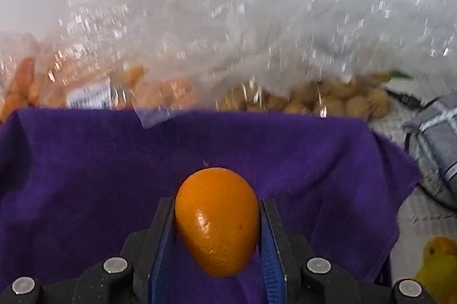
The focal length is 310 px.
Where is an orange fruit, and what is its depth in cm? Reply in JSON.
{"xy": [217, 218], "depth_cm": 10.0}
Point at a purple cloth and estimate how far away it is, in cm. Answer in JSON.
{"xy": [70, 180], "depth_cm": 23.8}
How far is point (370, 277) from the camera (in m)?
0.138
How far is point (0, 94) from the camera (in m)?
0.267
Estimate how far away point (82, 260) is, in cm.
18.6
